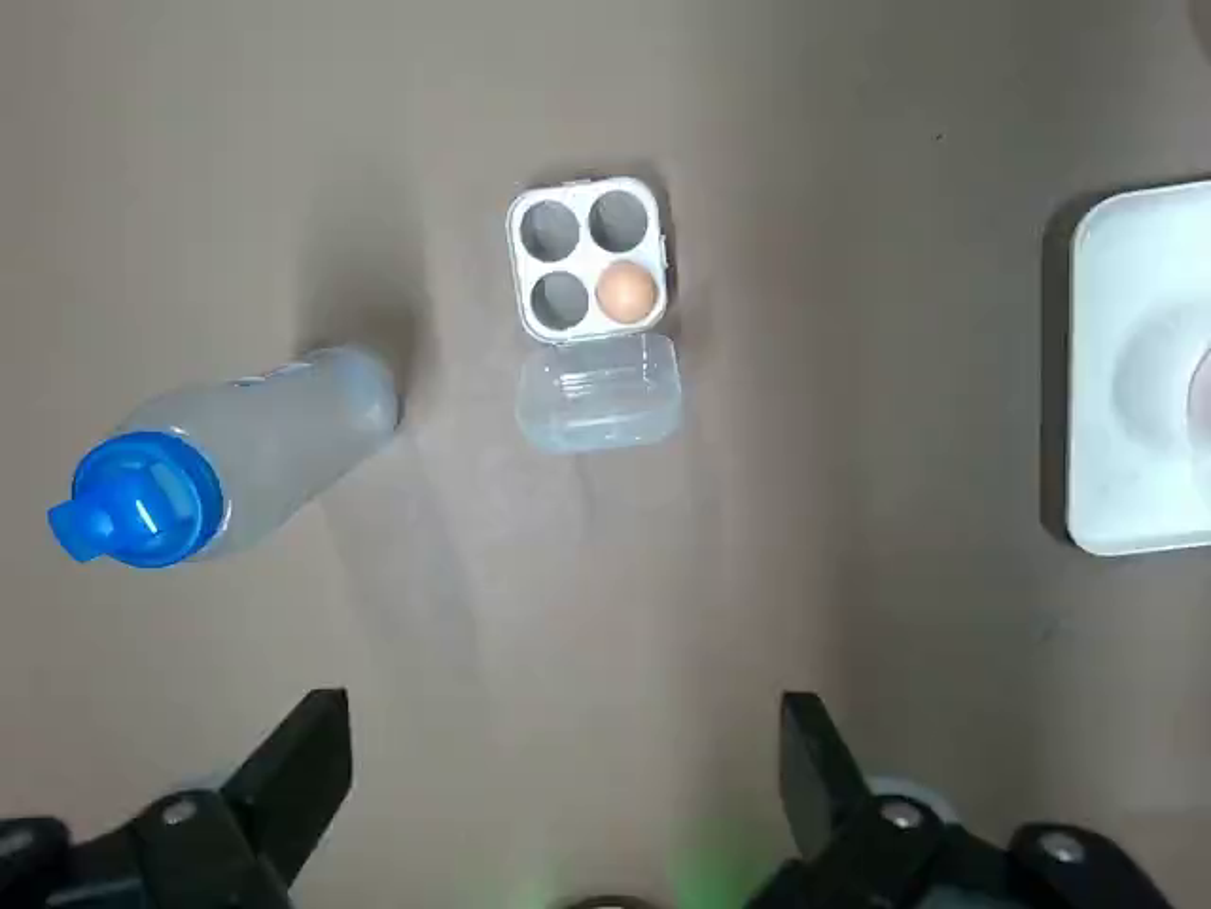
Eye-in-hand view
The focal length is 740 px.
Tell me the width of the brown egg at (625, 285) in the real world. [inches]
Best guess: 1.6 in.
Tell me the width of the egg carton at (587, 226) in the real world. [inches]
Best guess: 4.1 in.
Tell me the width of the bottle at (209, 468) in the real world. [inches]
Best guess: 3.3 in.
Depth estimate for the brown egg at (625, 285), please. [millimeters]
Looks like 479 mm.
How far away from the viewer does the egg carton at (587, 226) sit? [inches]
19.4 in.
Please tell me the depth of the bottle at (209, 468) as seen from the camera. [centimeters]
33.1 cm from the camera.
